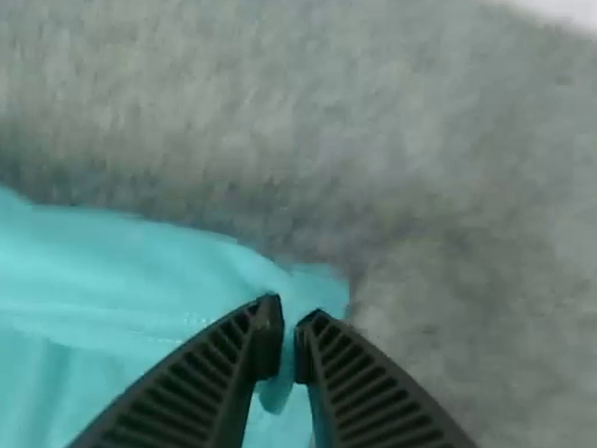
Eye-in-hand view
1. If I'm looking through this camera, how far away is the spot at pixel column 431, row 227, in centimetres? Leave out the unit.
28.6
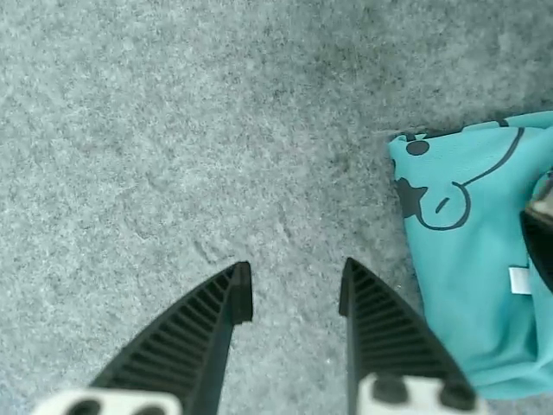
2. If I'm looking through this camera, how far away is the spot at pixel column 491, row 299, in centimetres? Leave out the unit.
20.2
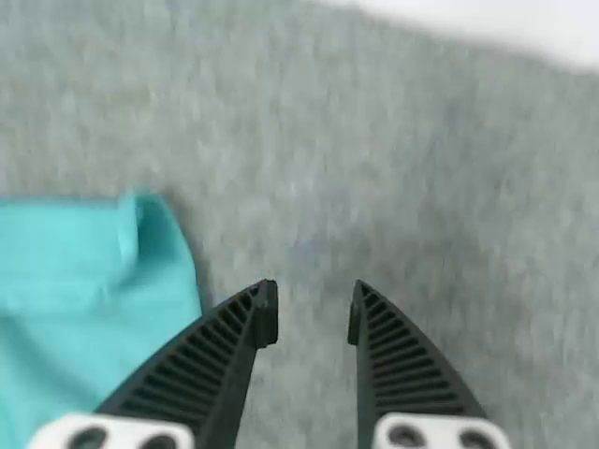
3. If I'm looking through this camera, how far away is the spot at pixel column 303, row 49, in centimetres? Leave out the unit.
21.7
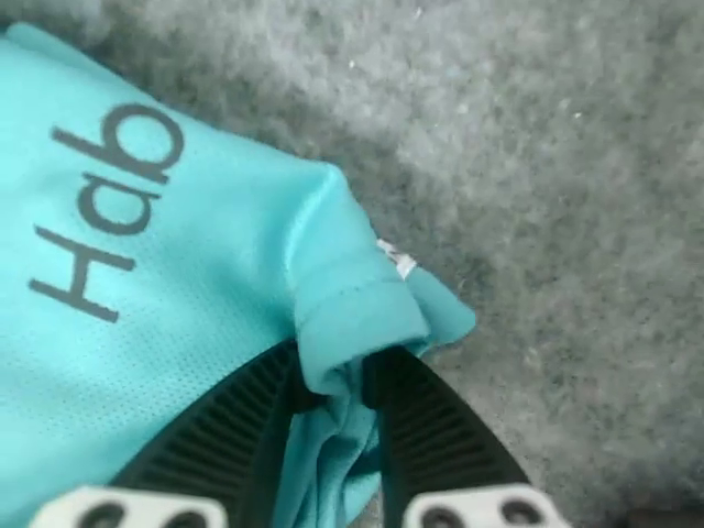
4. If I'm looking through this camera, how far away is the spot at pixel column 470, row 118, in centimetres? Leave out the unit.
10.6
